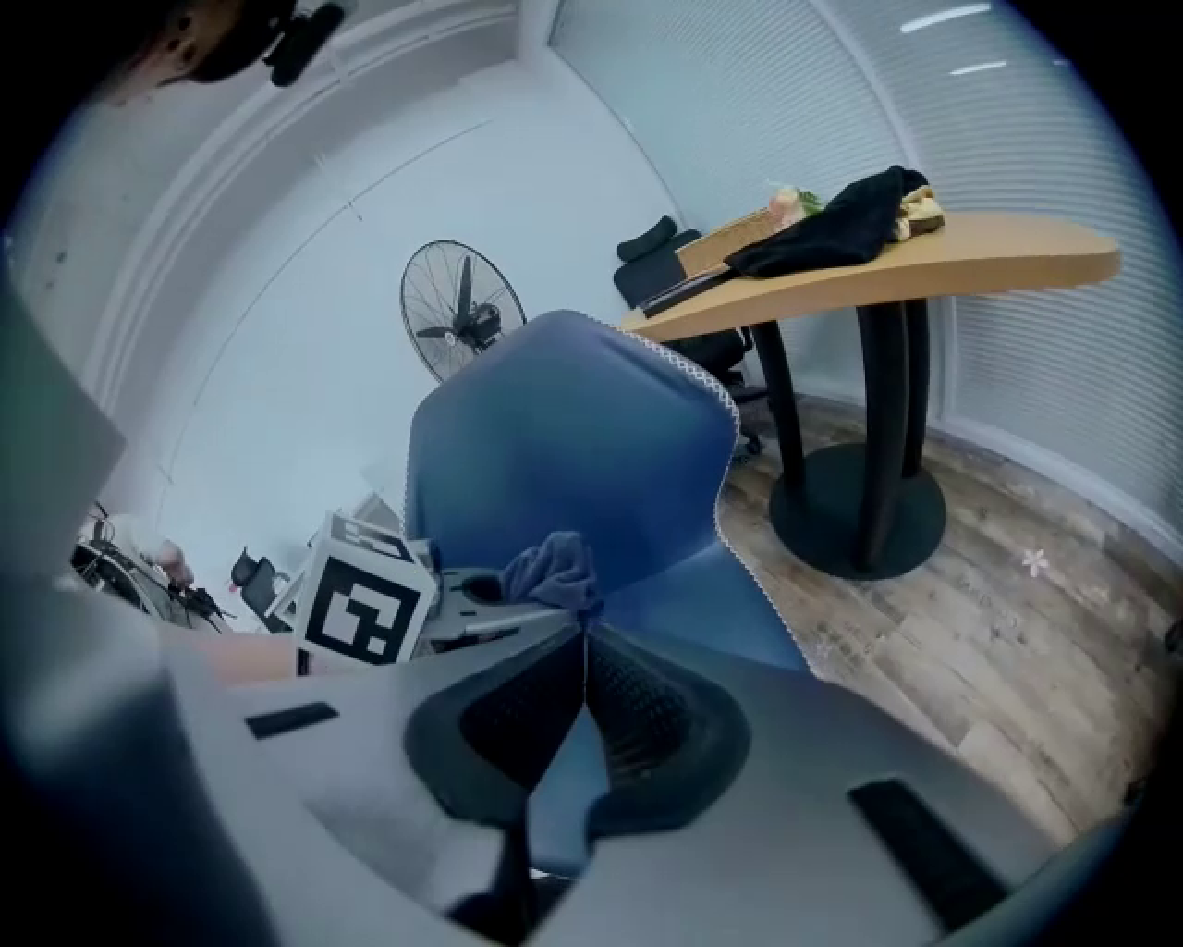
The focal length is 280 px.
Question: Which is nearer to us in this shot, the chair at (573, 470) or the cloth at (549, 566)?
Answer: the cloth

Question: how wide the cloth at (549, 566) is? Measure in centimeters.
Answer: 5.6 centimeters

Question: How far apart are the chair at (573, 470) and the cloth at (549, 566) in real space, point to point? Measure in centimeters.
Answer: 14.3 centimeters

